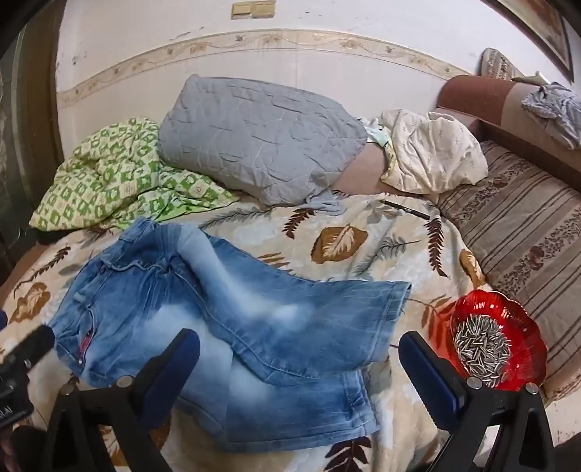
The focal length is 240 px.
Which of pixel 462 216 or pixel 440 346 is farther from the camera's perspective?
pixel 462 216

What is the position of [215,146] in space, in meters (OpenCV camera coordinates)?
(-0.193, -0.234, 0.572)

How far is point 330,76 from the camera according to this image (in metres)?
0.791

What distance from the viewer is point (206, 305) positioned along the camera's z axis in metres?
0.288

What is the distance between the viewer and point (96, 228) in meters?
0.504

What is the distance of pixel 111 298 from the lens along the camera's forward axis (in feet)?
0.969

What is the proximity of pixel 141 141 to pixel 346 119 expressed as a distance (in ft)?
1.990

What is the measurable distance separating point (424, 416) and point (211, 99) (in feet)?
2.815

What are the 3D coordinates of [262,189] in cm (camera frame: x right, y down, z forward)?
(-6.7, -11.4, 57.2)

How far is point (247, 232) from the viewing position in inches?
19.95

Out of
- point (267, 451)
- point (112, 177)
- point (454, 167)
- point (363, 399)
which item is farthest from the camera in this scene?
point (454, 167)

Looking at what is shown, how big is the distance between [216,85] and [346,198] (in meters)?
0.552

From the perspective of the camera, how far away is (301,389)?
0.726ft

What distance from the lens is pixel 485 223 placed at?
1.477 feet

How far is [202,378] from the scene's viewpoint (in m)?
0.211

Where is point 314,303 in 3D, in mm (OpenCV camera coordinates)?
(33, 93, 322)

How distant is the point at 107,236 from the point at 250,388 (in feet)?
1.714

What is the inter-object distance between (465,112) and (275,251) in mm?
878

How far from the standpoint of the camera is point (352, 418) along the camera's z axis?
18.4 cm

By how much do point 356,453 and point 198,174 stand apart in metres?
0.676

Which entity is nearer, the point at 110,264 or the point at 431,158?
the point at 110,264

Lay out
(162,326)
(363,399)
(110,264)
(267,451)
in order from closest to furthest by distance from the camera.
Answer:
(267,451)
(363,399)
(162,326)
(110,264)

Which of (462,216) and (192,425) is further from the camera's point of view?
(462,216)
